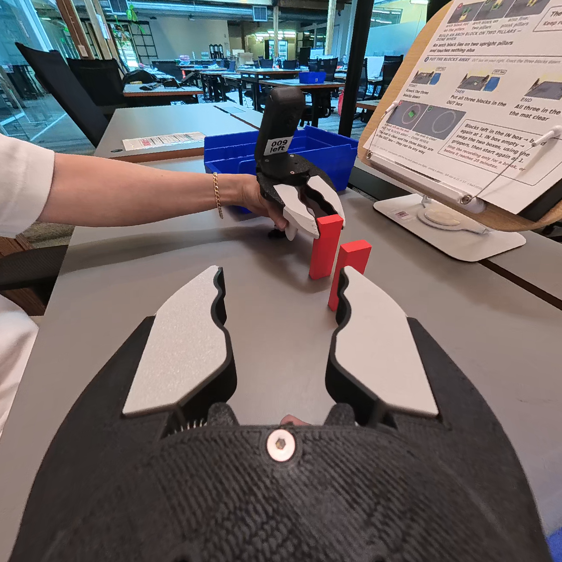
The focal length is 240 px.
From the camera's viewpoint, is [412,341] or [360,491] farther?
[412,341]

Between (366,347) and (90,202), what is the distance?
1.274ft

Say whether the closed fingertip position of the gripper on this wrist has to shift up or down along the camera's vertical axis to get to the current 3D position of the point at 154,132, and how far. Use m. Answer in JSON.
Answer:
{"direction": "up", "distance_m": 0.586}

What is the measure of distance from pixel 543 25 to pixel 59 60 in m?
1.490

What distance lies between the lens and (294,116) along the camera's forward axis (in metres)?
0.286

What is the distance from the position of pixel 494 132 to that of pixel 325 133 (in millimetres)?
377

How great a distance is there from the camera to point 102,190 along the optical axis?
314mm

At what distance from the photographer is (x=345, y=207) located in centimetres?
50.2

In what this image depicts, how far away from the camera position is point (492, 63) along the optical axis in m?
0.294

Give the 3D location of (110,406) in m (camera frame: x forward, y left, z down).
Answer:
(0.061, 0.044, 0.032)

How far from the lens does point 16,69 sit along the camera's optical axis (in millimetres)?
4013

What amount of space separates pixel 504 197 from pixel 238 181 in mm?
341

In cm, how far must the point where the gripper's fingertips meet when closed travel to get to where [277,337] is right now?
13.9

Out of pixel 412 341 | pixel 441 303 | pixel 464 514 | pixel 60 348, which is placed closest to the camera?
pixel 464 514

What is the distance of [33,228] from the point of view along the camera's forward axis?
1890mm

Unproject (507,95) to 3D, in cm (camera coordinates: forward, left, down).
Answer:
(27.9, -26.8, -21.9)

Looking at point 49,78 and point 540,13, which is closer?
point 540,13

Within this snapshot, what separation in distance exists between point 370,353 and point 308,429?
0.033 meters

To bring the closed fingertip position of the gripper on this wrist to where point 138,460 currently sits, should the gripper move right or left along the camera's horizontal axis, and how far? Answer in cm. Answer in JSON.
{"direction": "left", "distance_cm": 2.9}

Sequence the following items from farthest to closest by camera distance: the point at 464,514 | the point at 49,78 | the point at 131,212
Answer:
1. the point at 49,78
2. the point at 131,212
3. the point at 464,514

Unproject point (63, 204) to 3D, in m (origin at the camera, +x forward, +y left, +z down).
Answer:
(0.303, 0.279, -0.098)

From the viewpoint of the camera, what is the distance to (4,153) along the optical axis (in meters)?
0.261

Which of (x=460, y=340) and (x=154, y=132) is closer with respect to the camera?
(x=460, y=340)

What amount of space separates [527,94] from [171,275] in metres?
0.483

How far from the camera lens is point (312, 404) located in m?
0.212

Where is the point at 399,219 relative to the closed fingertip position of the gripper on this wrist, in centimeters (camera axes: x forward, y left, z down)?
(30.7, -22.7, -11.0)

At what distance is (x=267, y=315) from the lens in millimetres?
287
